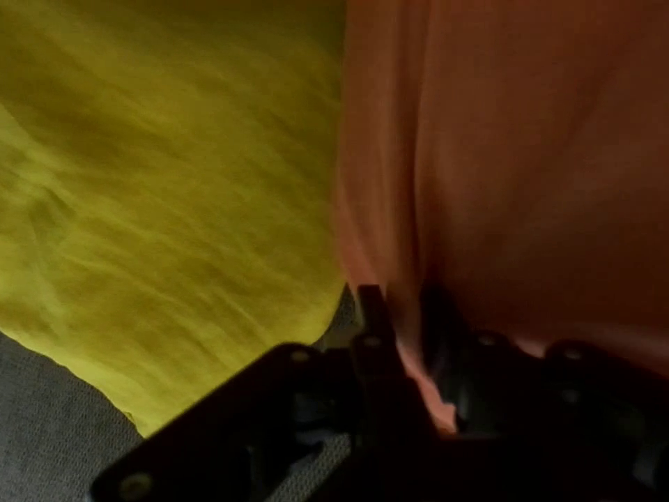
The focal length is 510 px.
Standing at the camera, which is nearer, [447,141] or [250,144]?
[447,141]

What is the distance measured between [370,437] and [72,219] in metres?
0.174

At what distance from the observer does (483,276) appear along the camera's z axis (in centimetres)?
16.4

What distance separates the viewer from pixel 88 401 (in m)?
0.338

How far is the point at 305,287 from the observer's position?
0.676ft

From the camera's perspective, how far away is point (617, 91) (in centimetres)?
15.9

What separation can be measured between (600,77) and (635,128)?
0.063 ft

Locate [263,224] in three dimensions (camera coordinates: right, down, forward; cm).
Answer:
(-2.9, -1.1, 20.4)

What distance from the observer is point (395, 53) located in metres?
0.169

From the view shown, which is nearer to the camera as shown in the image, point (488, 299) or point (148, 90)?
point (488, 299)

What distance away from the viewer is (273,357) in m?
0.118

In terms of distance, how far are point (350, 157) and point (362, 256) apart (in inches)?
1.39

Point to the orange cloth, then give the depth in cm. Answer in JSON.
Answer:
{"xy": [558, 173], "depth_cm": 16.2}

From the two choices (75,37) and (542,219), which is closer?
(542,219)

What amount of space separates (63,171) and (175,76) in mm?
63

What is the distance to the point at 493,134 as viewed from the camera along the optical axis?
16.5 centimetres

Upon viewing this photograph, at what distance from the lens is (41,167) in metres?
0.209

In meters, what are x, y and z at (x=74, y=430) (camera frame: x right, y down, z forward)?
(-0.177, 0.122, 0.339)
